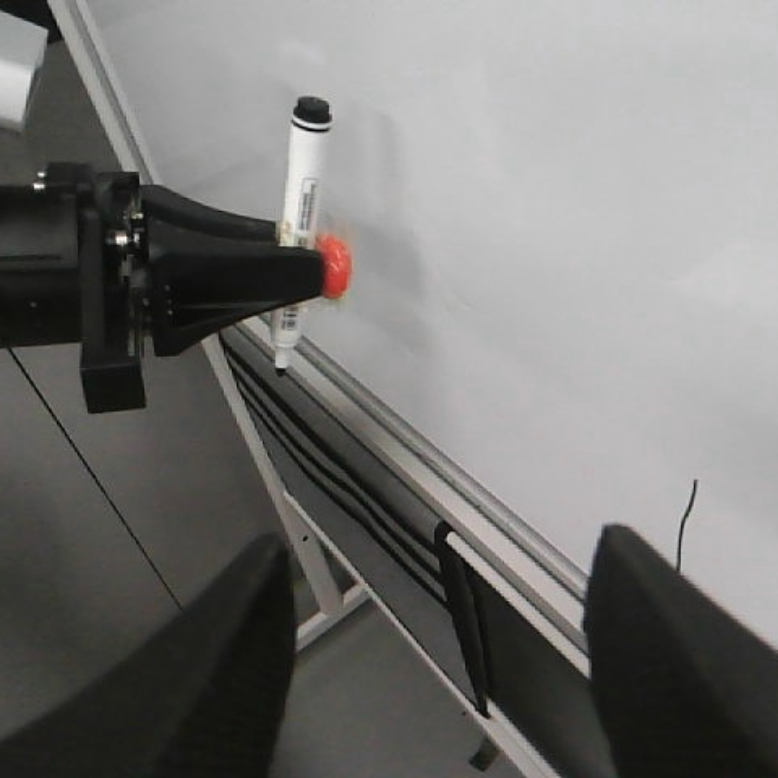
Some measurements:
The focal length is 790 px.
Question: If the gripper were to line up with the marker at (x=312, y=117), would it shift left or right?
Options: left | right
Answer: left

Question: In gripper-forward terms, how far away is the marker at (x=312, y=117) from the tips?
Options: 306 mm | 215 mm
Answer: 215 mm

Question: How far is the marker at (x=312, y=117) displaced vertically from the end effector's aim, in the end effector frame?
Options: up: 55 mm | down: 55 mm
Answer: up: 55 mm

